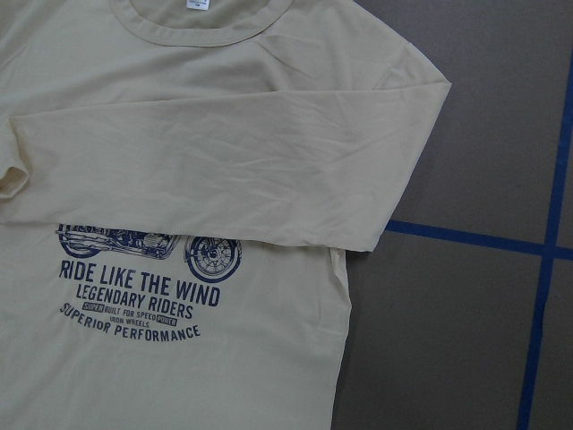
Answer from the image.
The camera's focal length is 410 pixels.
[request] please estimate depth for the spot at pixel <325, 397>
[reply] Roughly 14.3 inches.
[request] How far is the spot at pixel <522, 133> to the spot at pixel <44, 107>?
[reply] approx 17.5 inches
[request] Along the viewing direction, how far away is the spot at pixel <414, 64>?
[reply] The spot at pixel <414, 64> sits about 14.7 inches away.
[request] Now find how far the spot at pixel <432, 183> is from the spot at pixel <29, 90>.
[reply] My estimate is 15.4 inches.
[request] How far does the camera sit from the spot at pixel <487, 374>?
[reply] Looks like 14.0 inches.
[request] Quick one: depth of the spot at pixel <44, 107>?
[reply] The camera is 15.6 inches from the spot at pixel <44, 107>.
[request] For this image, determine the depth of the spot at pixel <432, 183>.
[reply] The camera is 14.5 inches from the spot at pixel <432, 183>.
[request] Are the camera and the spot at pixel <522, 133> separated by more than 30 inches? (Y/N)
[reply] N
